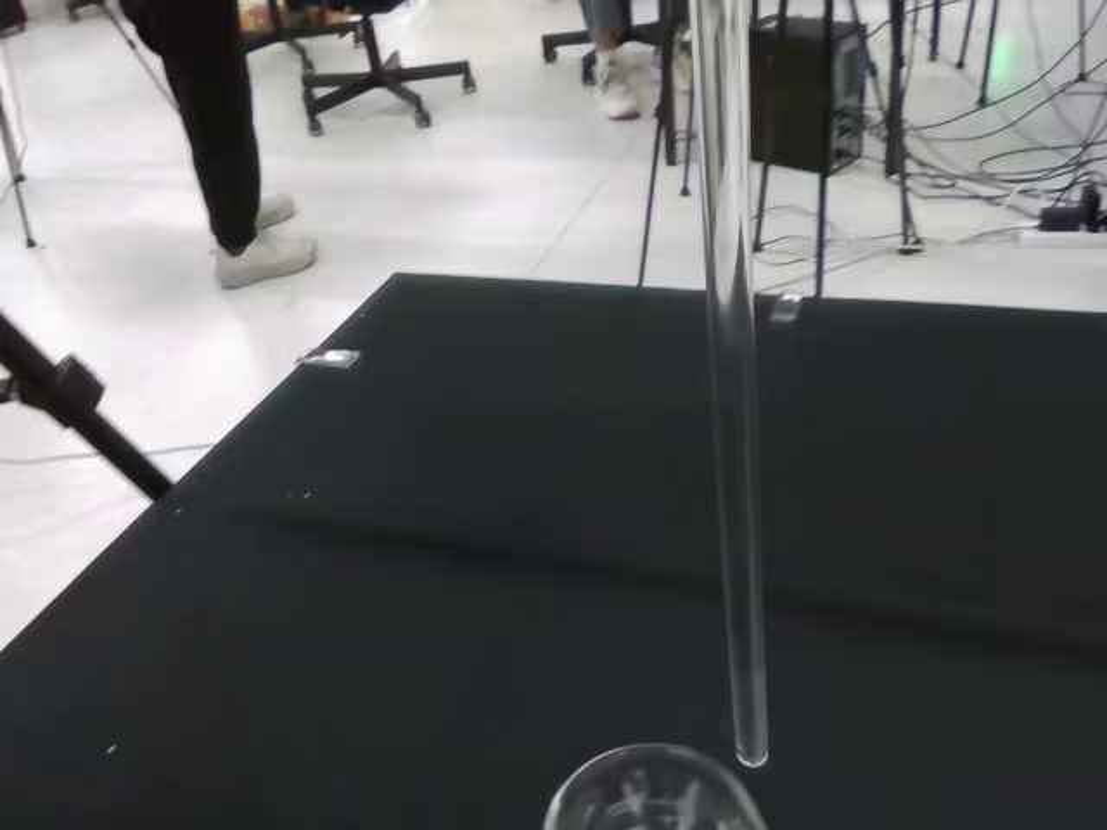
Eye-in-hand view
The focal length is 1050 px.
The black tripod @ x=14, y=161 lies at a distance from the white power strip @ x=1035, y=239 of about 299.9 cm.
